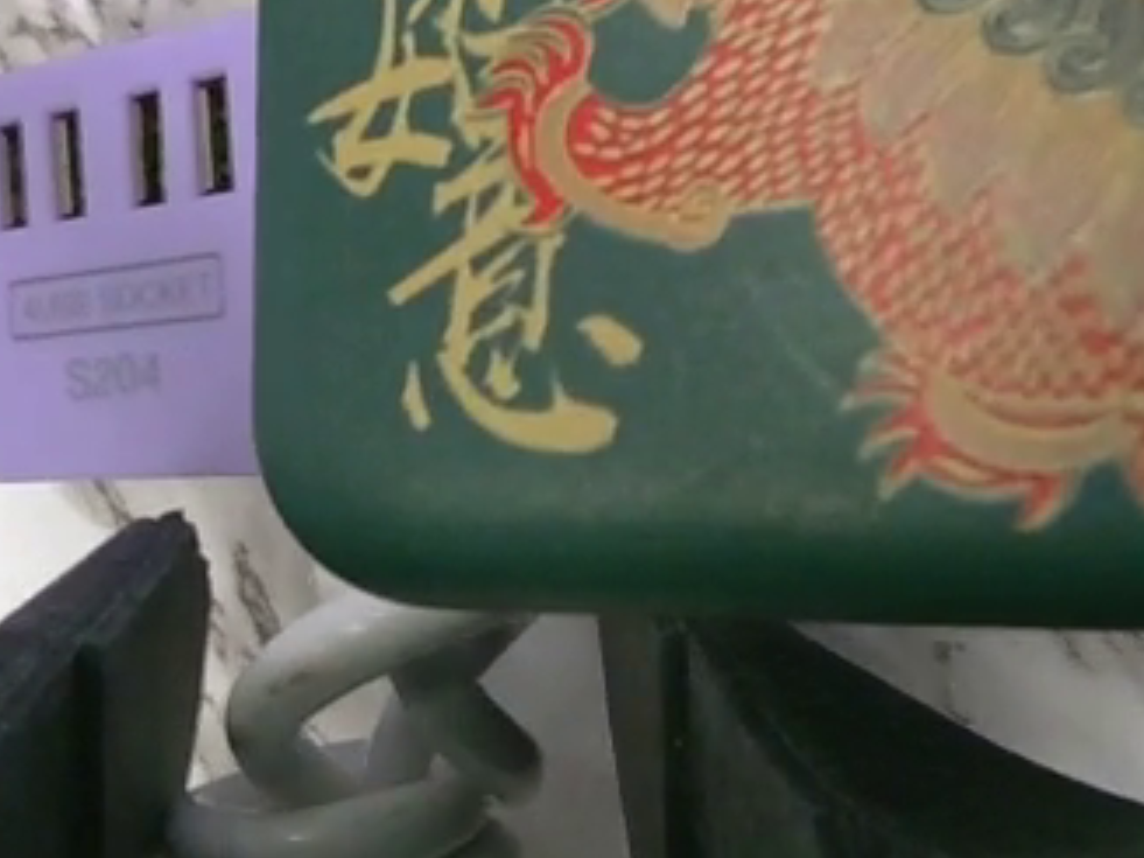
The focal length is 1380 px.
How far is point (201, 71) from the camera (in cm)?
14.7
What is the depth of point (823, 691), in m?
0.09
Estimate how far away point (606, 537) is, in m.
0.06
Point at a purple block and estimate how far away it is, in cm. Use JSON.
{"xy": [96, 169], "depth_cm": 15.5}
